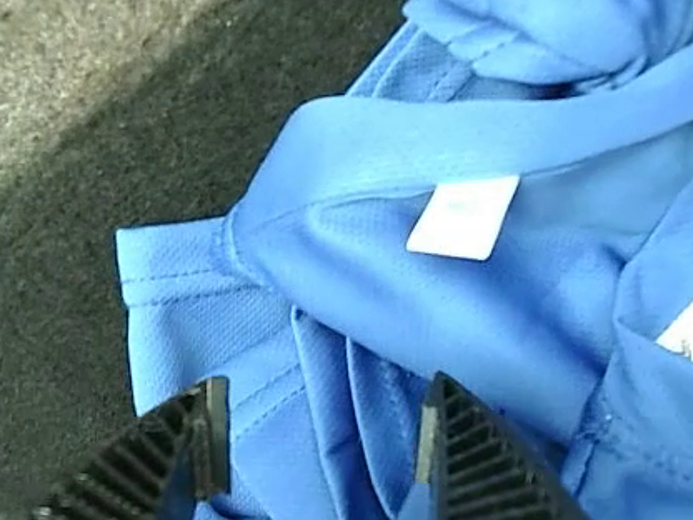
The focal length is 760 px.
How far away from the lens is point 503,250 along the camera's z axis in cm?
14.7

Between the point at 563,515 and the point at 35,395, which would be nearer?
the point at 563,515

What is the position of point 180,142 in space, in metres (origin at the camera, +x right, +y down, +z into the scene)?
(-0.040, -0.029, 0.184)

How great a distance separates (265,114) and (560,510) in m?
0.117

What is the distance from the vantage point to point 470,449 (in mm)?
111

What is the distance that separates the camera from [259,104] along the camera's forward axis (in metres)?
0.182

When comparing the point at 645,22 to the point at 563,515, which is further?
the point at 645,22

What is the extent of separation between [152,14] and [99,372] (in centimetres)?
9.8

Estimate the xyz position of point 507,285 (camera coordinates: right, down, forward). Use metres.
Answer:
(0.030, 0.005, 0.147)

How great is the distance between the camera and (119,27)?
173mm

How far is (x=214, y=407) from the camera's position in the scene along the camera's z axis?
4.98 inches

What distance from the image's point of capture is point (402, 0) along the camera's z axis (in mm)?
174

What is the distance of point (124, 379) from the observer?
0.210 meters

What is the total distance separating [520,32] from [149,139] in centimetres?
8.9

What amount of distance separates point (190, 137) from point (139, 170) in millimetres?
16

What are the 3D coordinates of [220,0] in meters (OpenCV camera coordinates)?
(-0.028, -0.058, 0.172)

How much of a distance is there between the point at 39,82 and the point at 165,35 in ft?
0.106

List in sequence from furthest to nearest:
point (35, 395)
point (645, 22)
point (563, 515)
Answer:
1. point (35, 395)
2. point (645, 22)
3. point (563, 515)

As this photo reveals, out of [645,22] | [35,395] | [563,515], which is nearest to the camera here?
[563,515]

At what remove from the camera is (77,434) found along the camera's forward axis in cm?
21.7

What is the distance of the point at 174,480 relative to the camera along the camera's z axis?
109 millimetres

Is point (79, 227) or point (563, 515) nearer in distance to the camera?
point (563, 515)
